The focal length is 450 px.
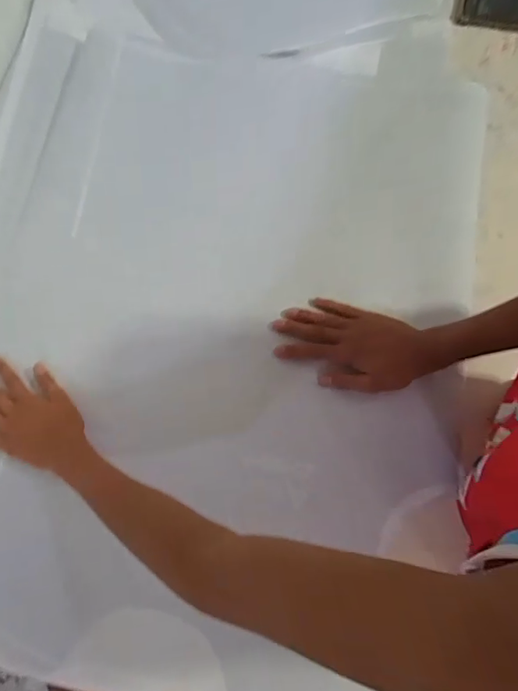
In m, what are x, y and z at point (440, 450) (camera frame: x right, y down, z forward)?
(0.203, 0.127, 0.553)

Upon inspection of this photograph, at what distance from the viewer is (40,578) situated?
0.430 meters

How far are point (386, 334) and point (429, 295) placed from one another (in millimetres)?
92

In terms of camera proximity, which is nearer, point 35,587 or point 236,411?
point 35,587

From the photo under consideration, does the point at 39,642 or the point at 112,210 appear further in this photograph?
the point at 112,210

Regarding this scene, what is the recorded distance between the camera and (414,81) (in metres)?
0.699

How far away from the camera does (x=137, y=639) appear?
443mm

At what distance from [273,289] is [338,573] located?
1.319ft

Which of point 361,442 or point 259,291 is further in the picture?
point 259,291

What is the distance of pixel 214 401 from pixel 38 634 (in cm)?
32.4

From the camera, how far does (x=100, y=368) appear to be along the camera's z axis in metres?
0.544

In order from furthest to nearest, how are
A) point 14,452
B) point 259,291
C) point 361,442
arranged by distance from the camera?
1. point 259,291
2. point 361,442
3. point 14,452

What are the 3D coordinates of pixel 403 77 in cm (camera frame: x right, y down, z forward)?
(18.7, -36.3, 70.7)

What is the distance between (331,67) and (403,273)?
1.076 ft

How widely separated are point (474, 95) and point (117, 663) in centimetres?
83.7

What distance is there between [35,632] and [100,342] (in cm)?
33.6

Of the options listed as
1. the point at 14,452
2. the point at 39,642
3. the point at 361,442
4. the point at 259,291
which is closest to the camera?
the point at 39,642

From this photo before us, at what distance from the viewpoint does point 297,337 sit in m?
0.581

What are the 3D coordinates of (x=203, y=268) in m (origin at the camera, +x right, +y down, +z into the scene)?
(-0.078, -0.095, 0.598)

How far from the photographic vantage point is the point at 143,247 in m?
0.591

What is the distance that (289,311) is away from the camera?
593mm

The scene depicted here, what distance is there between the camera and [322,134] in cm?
65.1

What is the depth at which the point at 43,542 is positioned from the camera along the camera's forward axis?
44.5 cm
